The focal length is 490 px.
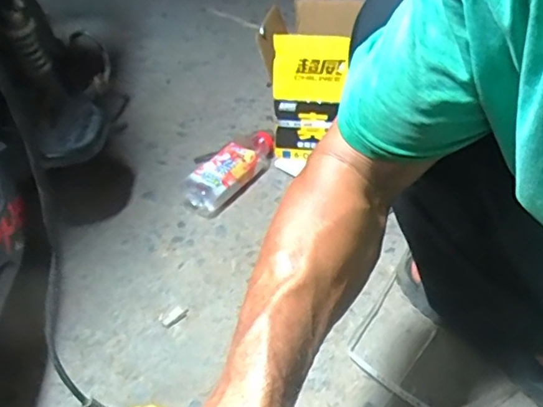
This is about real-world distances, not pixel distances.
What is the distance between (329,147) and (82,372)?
1.399 ft

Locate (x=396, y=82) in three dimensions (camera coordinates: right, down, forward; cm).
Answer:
(8.1, -7.8, 31.7)

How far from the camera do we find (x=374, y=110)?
337 millimetres

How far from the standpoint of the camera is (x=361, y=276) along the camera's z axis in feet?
1.20

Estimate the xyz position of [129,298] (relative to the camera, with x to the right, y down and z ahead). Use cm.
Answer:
(-19.6, 13.1, 67.5)

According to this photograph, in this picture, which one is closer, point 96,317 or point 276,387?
point 276,387

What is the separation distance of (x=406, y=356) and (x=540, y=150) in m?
0.40

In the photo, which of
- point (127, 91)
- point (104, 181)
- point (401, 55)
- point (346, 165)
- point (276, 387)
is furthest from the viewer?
point (127, 91)

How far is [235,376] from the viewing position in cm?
28.2

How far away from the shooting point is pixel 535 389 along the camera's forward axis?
0.56 metres

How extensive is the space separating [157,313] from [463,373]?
0.39 m

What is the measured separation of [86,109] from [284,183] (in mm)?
345

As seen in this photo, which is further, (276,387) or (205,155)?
(205,155)

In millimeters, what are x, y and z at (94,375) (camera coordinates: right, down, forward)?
(-211, 206, 587)

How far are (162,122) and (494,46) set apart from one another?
0.83 meters

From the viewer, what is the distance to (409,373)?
1.882 feet

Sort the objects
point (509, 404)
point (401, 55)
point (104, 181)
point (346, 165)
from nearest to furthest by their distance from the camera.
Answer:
1. point (401, 55)
2. point (346, 165)
3. point (509, 404)
4. point (104, 181)

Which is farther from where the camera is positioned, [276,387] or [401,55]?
[401,55]

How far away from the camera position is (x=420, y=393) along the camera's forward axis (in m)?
0.56

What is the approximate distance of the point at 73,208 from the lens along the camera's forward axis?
826mm

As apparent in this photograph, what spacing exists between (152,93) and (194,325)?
0.62m

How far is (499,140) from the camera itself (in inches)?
12.57

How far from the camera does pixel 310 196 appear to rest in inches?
14.37
